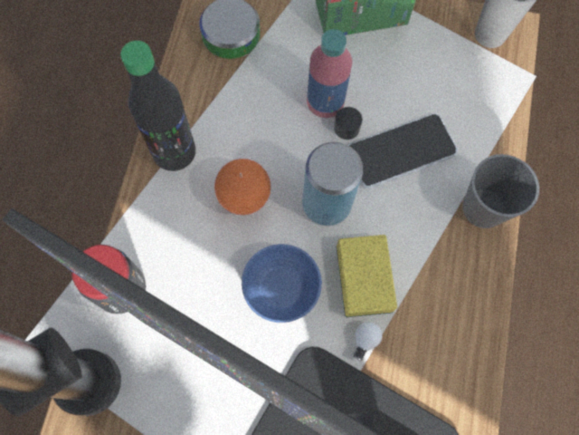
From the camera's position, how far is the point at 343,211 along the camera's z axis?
75.4 centimetres

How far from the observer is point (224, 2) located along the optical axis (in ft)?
2.849

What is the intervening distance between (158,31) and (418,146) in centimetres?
135.0

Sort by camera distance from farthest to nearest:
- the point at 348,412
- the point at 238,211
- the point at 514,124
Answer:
the point at 514,124
the point at 238,211
the point at 348,412

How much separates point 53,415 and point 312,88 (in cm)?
51.2

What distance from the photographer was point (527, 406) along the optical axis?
1587 millimetres

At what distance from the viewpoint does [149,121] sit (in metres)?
0.690

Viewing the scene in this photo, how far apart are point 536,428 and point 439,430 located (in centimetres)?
101.9

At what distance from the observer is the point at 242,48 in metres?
0.858

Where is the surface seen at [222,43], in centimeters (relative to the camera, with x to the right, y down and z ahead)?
(-9.4, -24.2, 84.7)

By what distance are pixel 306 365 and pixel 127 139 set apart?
1264mm

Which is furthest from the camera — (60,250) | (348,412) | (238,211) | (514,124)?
(514,124)

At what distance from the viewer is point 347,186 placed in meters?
0.687

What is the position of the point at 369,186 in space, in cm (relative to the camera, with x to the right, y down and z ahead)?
(10.6, -4.1, 81.0)

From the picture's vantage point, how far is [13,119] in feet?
6.014

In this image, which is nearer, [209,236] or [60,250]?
[60,250]

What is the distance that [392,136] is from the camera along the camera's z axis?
2.736 ft

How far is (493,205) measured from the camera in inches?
31.83

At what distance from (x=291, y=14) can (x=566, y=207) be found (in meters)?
1.205

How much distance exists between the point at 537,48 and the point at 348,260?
1.503m

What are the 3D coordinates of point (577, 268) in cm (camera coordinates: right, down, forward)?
(80.6, 14.3, 170.7)

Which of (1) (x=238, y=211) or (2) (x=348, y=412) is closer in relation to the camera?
(2) (x=348, y=412)

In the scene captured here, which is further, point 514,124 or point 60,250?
point 514,124
